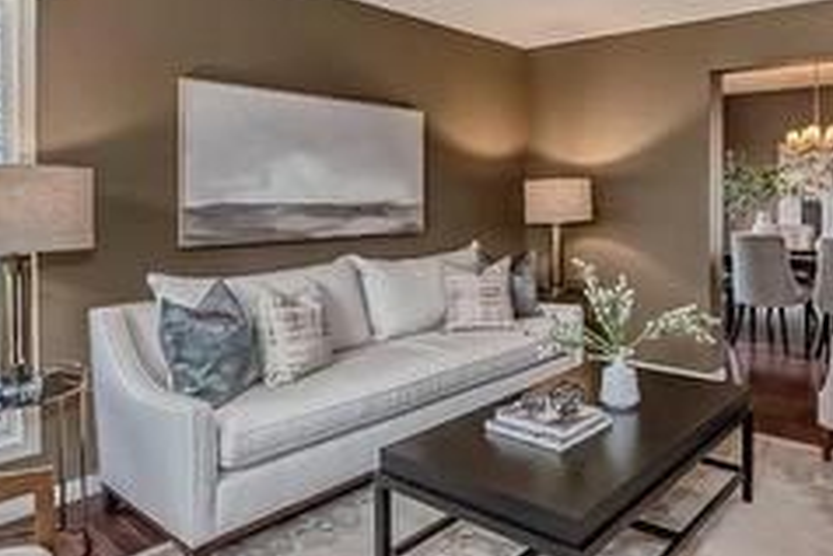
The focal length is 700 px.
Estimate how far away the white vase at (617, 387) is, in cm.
254.5
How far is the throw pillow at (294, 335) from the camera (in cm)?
283.2
